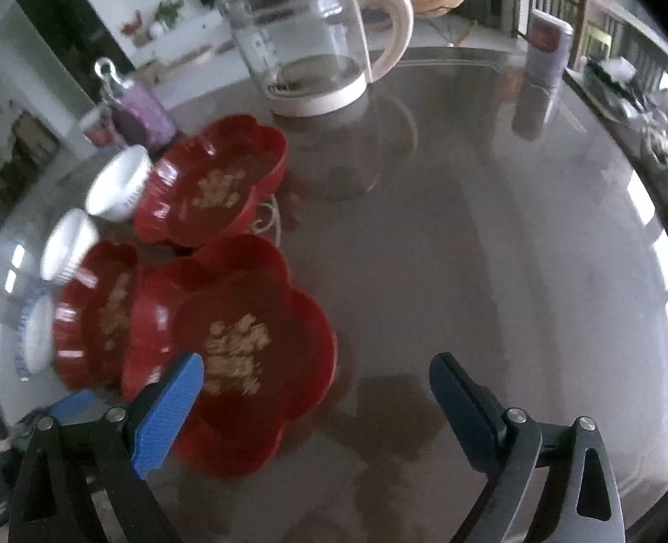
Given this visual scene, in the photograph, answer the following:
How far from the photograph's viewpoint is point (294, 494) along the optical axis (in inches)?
6.45

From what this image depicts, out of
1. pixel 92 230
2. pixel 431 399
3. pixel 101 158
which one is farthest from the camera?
pixel 101 158

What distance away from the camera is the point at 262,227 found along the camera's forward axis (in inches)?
10.34

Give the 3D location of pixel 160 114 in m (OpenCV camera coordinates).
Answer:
(-0.260, -0.242, 0.331)

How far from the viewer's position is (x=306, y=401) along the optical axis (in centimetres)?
15.9

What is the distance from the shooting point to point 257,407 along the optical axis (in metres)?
0.19

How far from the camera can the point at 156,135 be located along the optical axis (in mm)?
335

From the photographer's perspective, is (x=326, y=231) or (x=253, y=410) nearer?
(x=253, y=410)

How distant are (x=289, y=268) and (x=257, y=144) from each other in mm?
152

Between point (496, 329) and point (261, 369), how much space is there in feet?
0.59

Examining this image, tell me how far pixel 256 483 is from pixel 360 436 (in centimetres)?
9.1

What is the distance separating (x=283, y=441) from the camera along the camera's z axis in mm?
183

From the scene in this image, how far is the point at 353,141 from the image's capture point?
0.29m

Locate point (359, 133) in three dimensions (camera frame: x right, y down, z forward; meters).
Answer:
(0.030, -0.153, 0.292)

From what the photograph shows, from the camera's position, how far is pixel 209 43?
184.9 cm

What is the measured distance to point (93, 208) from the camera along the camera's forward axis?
278 millimetres

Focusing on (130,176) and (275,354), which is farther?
(130,176)

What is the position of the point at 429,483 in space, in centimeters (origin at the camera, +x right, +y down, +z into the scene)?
(7.0, 14.7, 15.2)

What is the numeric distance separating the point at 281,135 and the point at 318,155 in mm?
50

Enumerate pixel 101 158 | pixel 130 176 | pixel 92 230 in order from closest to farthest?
1. pixel 92 230
2. pixel 130 176
3. pixel 101 158

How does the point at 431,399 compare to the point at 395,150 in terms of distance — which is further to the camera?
the point at 395,150

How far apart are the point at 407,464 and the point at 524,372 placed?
4.22 inches

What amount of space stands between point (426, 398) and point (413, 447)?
0.04m
